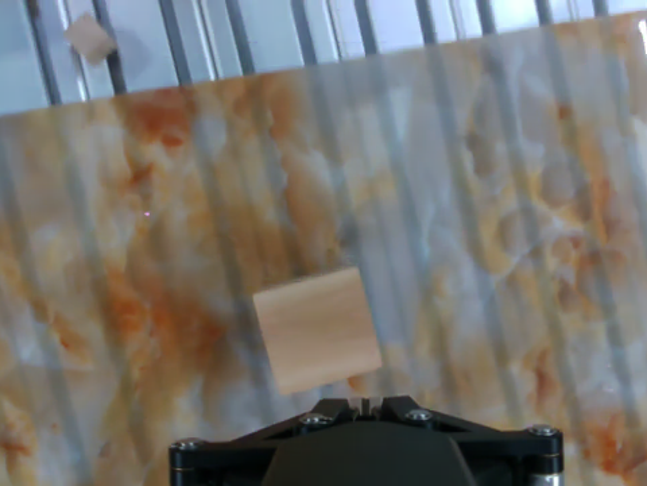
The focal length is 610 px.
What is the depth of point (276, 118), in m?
0.39
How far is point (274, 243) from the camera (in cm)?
39.5
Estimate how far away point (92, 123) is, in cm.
37.9
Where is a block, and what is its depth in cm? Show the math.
Position in the image: (316, 323)
Opposite edges: (266, 345), (370, 316)
Apparent size = √((370 − 266)² + (345 − 316)²) = 108 px
True size ≈ 6.0 cm
Depth = focal length × true size ÷ apparent size = 610 × 6.0 ÷ 108 = 33.9 cm
